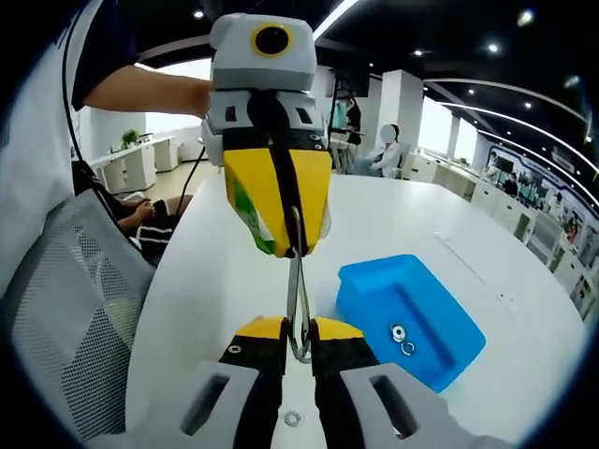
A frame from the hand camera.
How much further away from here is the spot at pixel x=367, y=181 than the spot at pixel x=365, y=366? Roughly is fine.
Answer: 0.67 meters
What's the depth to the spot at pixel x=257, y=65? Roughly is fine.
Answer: 0.10 meters
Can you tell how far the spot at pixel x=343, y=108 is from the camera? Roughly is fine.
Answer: 1.60 meters
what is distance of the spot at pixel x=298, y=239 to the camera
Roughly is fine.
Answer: 0.09 meters
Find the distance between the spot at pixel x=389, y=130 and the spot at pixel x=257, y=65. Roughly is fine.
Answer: 2.56 meters
